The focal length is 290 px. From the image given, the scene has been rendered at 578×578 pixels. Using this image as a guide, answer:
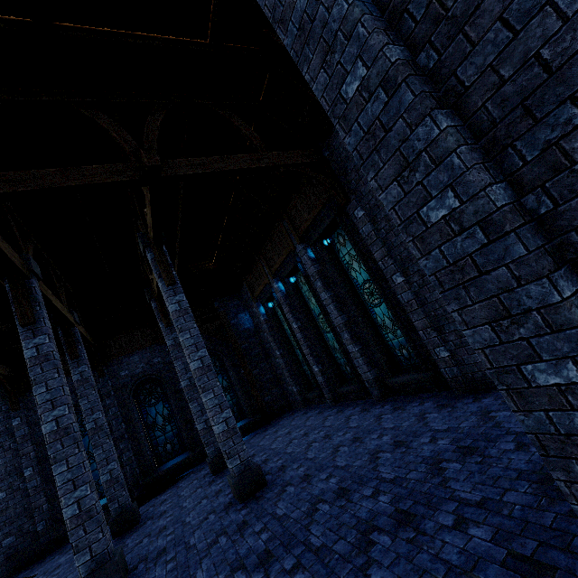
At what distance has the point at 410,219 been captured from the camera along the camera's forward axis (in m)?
2.69

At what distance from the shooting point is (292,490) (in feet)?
19.3

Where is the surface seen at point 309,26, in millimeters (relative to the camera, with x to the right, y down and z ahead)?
(211, -2727, 3004)

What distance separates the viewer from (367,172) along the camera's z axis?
2.94 m

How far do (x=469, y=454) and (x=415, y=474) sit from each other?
825 mm

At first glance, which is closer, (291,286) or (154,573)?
(154,573)

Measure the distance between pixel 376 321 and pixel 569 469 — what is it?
6.65m

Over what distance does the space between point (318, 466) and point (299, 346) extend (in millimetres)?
6612

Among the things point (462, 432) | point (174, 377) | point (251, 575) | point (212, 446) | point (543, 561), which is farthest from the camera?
point (174, 377)

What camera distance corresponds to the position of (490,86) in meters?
2.14

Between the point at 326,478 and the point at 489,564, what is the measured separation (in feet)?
11.6

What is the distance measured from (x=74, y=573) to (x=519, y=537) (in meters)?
10.0

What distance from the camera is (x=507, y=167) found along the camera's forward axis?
2.21 m

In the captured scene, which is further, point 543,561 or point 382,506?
point 382,506

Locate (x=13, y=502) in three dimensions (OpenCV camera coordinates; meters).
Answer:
(-10.00, 7.77, 10.51)

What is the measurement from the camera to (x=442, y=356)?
6625mm

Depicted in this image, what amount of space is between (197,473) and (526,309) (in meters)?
12.9

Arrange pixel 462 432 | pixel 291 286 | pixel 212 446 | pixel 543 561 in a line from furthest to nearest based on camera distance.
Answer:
pixel 291 286 → pixel 212 446 → pixel 462 432 → pixel 543 561

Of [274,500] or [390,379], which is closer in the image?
[274,500]

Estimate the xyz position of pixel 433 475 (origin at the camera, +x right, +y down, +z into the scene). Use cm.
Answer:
(208, 268, 415)

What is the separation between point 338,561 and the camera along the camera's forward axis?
345 cm

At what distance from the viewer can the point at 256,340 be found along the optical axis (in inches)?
636

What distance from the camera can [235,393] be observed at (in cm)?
1507
